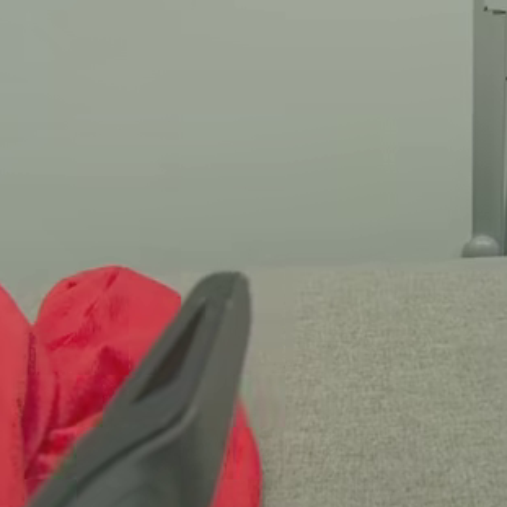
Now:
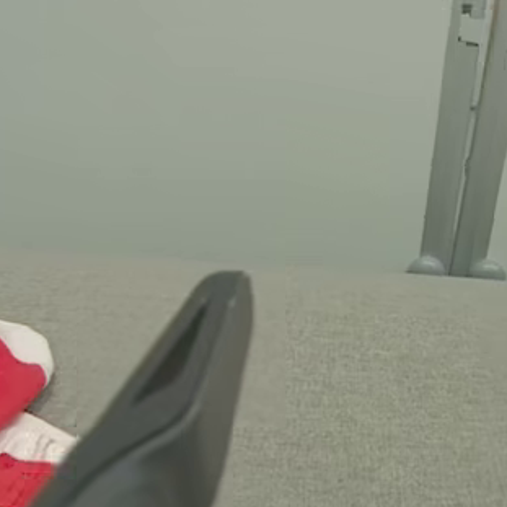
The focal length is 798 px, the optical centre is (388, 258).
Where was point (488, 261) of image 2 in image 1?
out of view
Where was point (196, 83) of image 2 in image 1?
[224, 90]
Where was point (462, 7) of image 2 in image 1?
out of view
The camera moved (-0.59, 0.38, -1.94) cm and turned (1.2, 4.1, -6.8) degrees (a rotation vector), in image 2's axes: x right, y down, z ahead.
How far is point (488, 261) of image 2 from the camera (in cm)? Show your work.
In image 1: out of view, so can't triangulate
Depth: about 86.7 cm
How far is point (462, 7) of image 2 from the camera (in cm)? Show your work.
In image 1: out of view, so can't triangulate
Depth: about 75.1 cm
